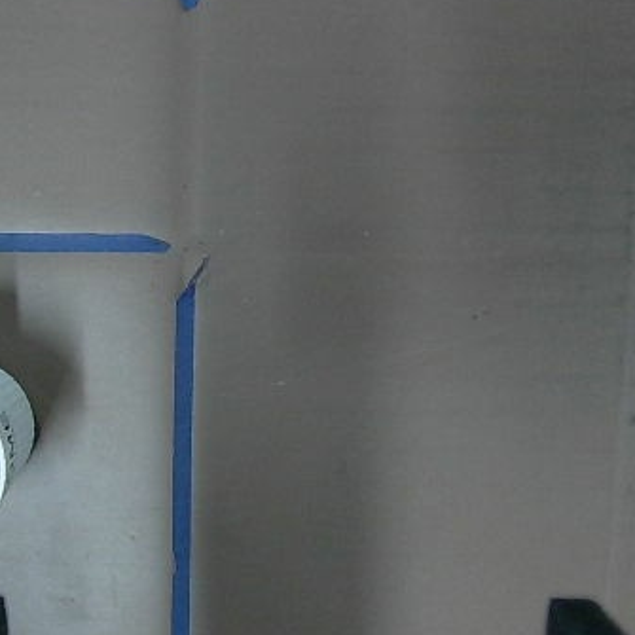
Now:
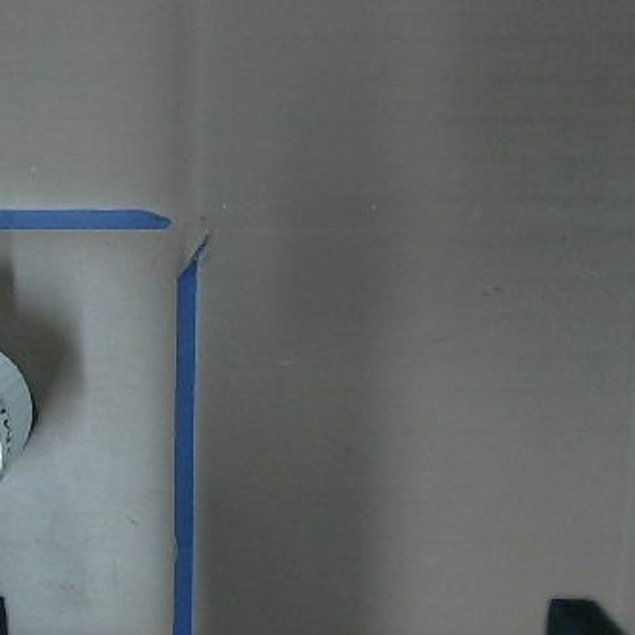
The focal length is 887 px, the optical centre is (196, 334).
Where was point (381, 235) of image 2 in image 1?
[374, 260]
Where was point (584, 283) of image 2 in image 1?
[570, 307]
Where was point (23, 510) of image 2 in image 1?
[25, 525]
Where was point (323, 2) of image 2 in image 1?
[318, 36]
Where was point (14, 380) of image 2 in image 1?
[17, 397]
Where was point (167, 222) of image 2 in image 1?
[167, 246]
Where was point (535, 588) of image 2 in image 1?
[527, 604]
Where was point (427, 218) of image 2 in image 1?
[418, 244]
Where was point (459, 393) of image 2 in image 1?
[449, 413]
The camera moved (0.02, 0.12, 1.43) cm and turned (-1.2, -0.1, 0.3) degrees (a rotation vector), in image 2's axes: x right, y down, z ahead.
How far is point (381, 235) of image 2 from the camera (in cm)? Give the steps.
Same point in image 1: (374, 260)
Lens distortion: small
With the camera's turn undone = (374, 260) rotated by (1.2, 0.1, -0.3) degrees = (376, 240)
Shift in x = 376 - 381 = -5 px, too small to triangulate
Depth: about 45.5 cm
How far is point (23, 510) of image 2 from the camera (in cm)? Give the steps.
Same point in image 1: (25, 525)
Lens distortion: small
With the camera's turn undone = (25, 525) rotated by (1.2, 0.1, -0.3) degrees = (28, 506)
Shift in x = 28 - 23 = 5 px, too small to triangulate
Depth: about 47.6 cm
